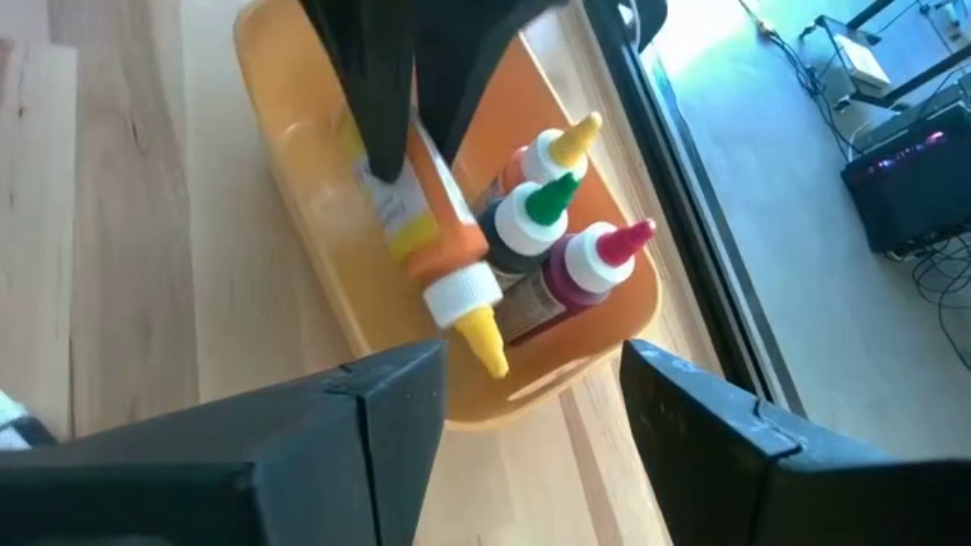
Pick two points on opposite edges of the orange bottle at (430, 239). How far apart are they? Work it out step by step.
True span ~ 3.2 cm
Edge pixels: (396, 258), (474, 217)
Span in the image = sqrt((474 - 396)**2 + (258 - 217)**2) = 88 px
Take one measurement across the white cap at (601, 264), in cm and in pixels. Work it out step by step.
True span ~ 2.7 cm
Edge pixels: (581, 233), (616, 286)
Span in the image = sqrt((616 - 581)**2 + (286 - 233)**2) = 64 px
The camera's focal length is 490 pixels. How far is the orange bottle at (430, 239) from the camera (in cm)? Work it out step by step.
Distance = focal length * true span / span in the image = 490 * 3.2 / 88 = 17.8 cm
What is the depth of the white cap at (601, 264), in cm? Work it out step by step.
Distance = focal length * true span / span in the image = 490 * 2.7 / 64 = 20.7 cm
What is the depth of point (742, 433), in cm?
6.4
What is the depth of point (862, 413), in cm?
179.2
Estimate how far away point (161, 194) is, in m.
0.232
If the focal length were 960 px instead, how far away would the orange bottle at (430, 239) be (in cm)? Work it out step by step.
Distance = focal length * true span / span in the image = 960 * 3.2 / 88 = 34.9 cm
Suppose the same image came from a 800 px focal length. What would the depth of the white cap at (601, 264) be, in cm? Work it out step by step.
Distance = focal length * true span / span in the image = 800 * 2.7 / 64 = 33.8 cm
